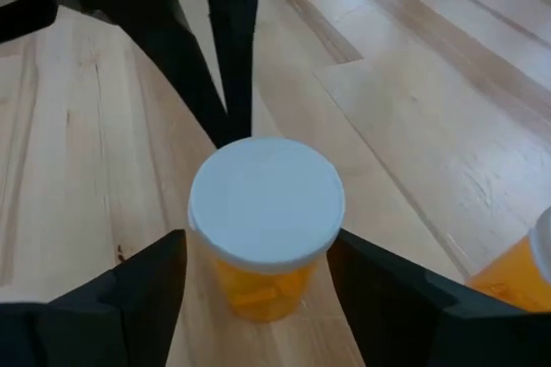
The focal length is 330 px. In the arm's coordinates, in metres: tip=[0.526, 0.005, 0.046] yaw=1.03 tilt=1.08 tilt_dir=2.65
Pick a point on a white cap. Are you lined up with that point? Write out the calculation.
White cap: pixel (266, 199)
Spot straight below the gripper: (260, 244)
Offset right in the picture ≈ 0.003 m
Offset up in the picture ≈ 0.001 m
Picture right, in the arm's axes = (cos(yaw), sin(yaw)) = (cos(1.03), sin(1.03)) = (0.515, 0.857)
Picture up, in the arm's axes = (-sin(yaw), cos(yaw)) = (-0.857, 0.515)
Move = offset right * picture right + offset up * picture up = 0.003 * (0.515, 0.857) + 0.001 * (-0.857, 0.515) = (0.001, 0.003) m
Goal = tip + move = (0.526, 0.005) + (0.001, 0.003) = (0.527, 0.008) m
Length of the move = sqrt(0.001^2 + 0.003^2) = 0.003 m
Lined up (within 0.02 m)? 0.003 < 0.02, so yes
